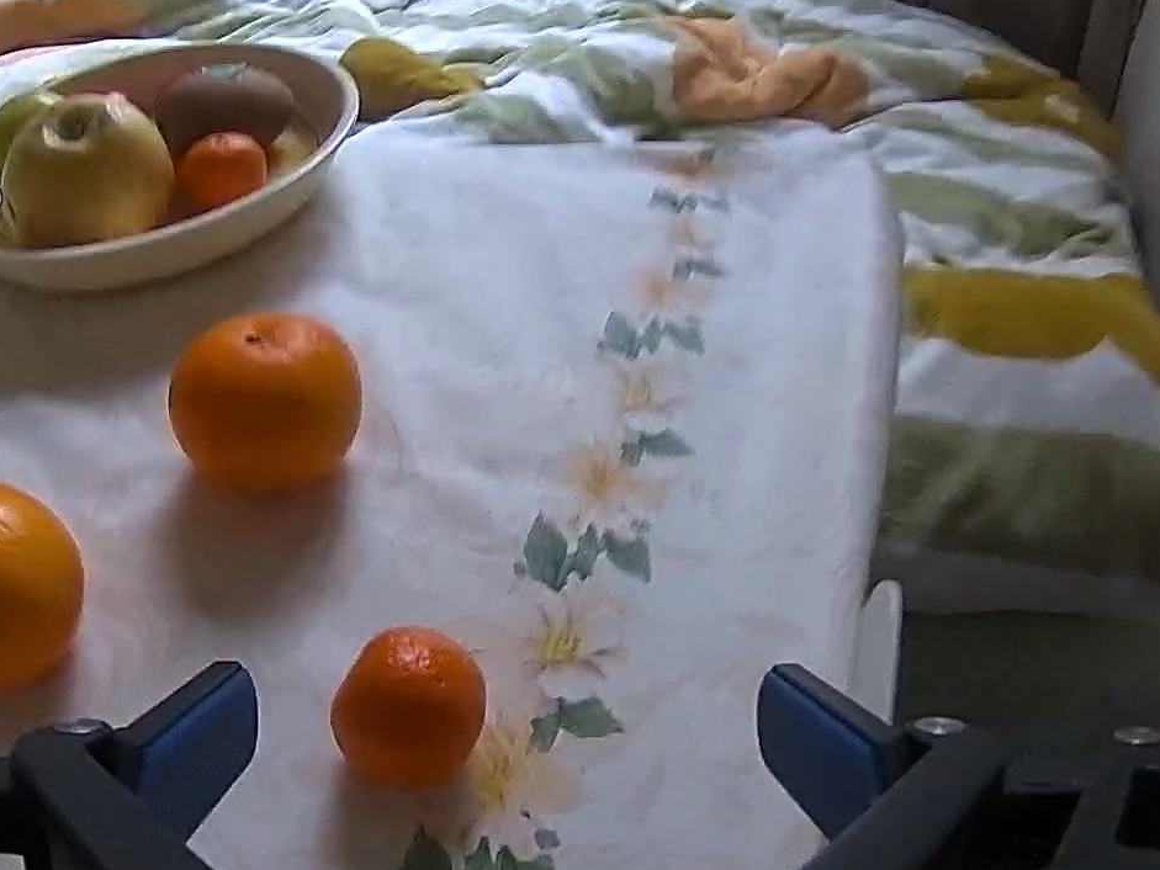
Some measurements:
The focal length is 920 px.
<question>How about the small mandarin, does it exceed 7 centimetres across? (yes/no)</question>
<answer>no</answer>
<question>When you look at this picture and think about how far things are from the camera, which would you say is nearer, the small mandarin or the smooth floral cloth?</question>
<answer>The small mandarin sits closer.</answer>
